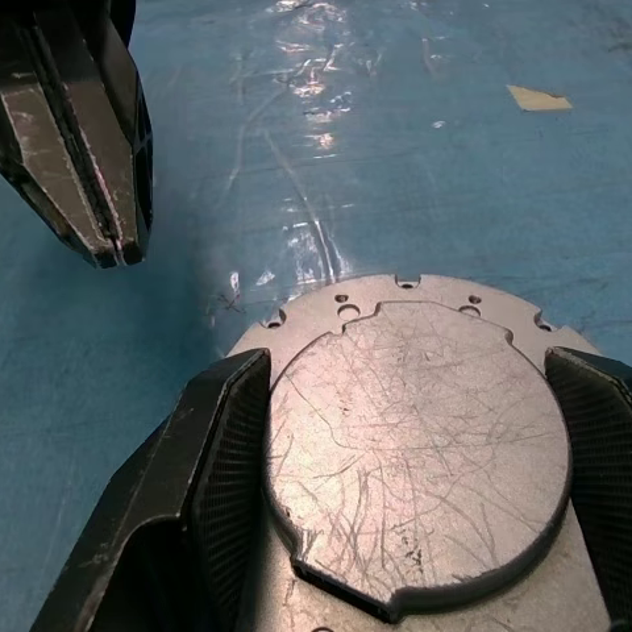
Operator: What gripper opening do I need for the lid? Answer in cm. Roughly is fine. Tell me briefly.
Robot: Just about 5 cm.
